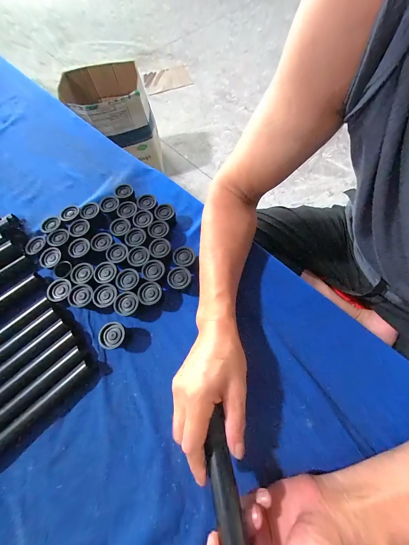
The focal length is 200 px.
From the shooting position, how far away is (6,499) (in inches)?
9.61

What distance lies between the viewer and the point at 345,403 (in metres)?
0.263

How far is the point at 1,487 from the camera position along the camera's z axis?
0.811 ft

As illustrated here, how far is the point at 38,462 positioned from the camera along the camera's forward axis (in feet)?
0.829

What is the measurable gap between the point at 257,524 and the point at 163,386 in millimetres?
160

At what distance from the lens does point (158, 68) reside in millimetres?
1725

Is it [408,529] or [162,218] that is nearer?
[408,529]

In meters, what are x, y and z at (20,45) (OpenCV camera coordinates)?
(-1.436, -1.766, 1.592)

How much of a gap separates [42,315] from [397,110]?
45.8 centimetres

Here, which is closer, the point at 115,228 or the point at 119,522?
the point at 119,522

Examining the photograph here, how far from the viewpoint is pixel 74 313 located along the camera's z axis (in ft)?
1.028

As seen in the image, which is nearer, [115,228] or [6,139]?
[115,228]

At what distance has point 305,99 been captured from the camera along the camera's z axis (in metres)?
0.191

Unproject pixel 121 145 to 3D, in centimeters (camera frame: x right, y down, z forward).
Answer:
(-42.5, -65.6, 105.4)

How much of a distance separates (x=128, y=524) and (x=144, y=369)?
0.513ft

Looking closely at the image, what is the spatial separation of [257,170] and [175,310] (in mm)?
232

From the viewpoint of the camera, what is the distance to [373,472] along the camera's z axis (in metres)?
0.211

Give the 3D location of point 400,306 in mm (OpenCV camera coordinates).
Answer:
(367, 64, 384)

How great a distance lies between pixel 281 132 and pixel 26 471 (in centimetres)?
49.9

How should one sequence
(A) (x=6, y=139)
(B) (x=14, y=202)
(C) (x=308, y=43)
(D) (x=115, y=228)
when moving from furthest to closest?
1. (A) (x=6, y=139)
2. (B) (x=14, y=202)
3. (D) (x=115, y=228)
4. (C) (x=308, y=43)

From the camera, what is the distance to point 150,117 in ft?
3.480

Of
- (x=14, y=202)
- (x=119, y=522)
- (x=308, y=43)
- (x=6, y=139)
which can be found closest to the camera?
(x=308, y=43)

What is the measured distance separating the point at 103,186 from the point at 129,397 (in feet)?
1.262
